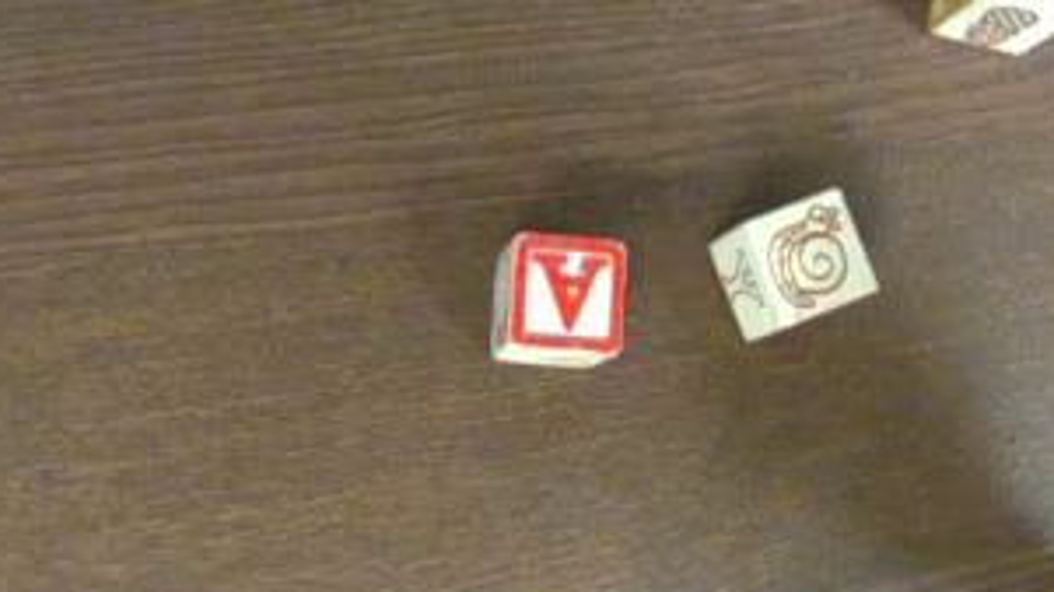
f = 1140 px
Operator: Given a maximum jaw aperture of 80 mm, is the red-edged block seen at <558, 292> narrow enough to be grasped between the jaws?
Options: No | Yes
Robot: Yes
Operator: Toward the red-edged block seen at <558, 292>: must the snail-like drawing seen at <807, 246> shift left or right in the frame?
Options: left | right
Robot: left
